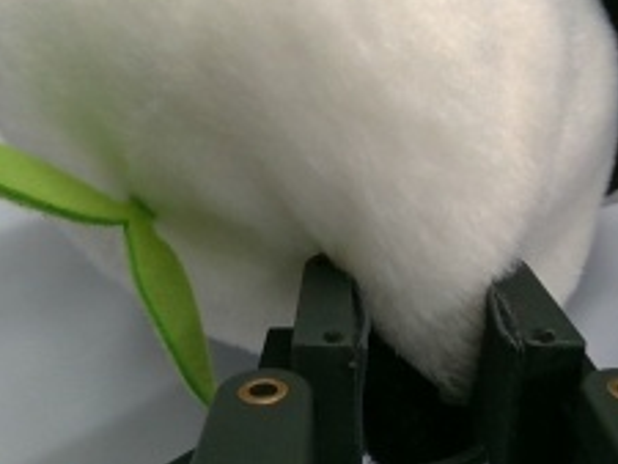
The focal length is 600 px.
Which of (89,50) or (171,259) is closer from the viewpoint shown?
(89,50)

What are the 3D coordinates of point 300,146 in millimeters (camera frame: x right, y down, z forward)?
(-1, -12, 87)

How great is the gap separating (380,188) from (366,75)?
0.01 meters

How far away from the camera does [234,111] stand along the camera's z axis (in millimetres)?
90

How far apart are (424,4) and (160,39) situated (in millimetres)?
38

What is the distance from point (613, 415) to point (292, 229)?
0.06 meters

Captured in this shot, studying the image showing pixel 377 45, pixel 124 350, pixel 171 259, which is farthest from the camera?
pixel 124 350

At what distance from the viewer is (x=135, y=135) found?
100 millimetres

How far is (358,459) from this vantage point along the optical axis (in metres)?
0.08

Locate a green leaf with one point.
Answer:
(12, 174)

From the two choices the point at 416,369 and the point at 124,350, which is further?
the point at 124,350

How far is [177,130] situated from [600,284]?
0.641 ft

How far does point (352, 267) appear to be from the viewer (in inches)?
3.64

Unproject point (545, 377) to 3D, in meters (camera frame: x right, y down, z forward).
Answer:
(0.030, 0.019, 0.073)

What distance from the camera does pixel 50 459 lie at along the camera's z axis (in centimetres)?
13.6

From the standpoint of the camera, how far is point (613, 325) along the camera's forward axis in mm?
216

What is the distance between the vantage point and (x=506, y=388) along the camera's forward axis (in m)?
0.08

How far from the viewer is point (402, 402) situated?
93 millimetres
